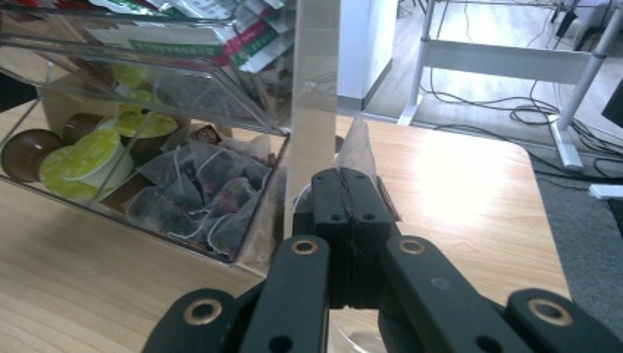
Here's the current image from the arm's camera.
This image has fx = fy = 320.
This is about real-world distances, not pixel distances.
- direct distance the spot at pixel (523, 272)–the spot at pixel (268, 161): 23.8 centimeters
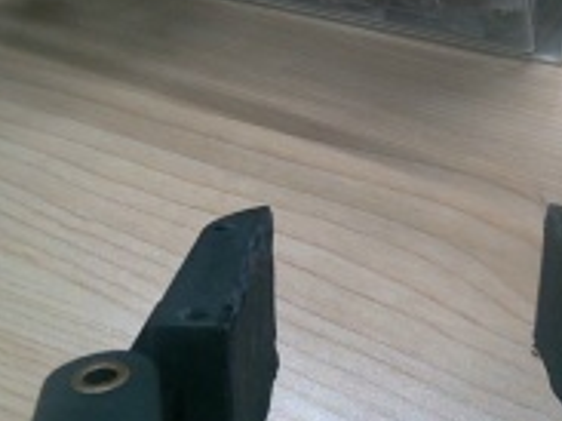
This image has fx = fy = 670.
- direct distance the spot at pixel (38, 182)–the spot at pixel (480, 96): 14.6 centimeters
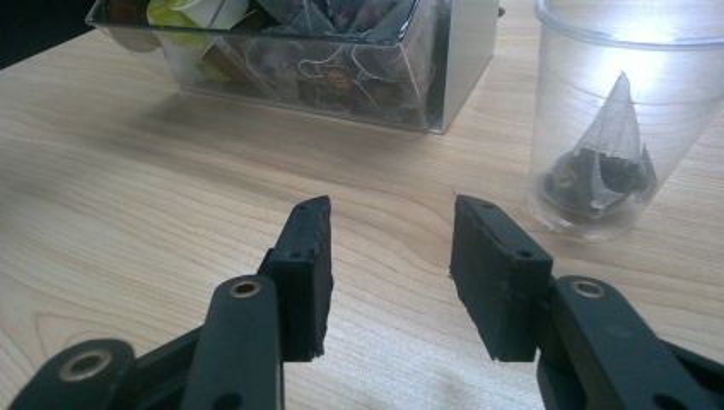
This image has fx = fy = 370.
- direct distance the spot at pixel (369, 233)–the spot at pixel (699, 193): 16.2 centimeters
